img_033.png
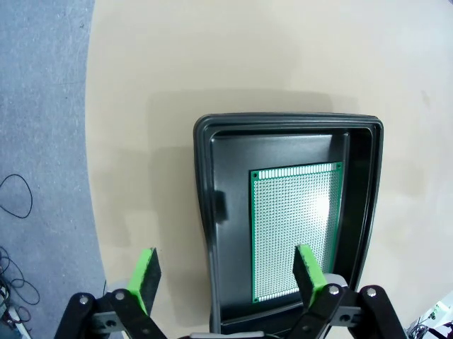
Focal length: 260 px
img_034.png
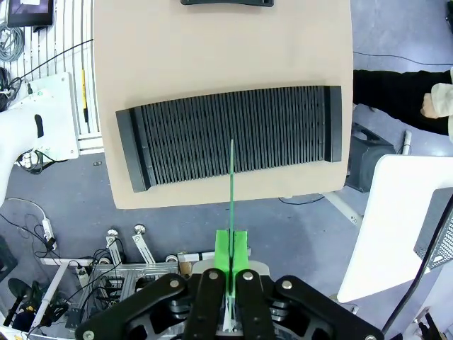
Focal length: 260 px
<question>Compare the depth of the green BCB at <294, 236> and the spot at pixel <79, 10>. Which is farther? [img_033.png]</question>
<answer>the spot at pixel <79, 10></answer>
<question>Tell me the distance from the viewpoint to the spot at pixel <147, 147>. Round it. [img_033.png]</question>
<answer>approximately 16 cm</answer>
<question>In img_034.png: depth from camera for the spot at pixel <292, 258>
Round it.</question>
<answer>approximately 188 cm</answer>
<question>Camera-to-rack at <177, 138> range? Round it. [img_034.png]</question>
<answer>approximately 52 cm</answer>
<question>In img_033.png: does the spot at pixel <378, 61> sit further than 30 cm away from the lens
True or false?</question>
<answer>false</answer>
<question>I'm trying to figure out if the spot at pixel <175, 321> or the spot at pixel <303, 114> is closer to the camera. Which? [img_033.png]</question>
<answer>the spot at pixel <303, 114></answer>
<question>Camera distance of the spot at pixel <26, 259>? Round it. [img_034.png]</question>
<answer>approximately 157 cm</answer>
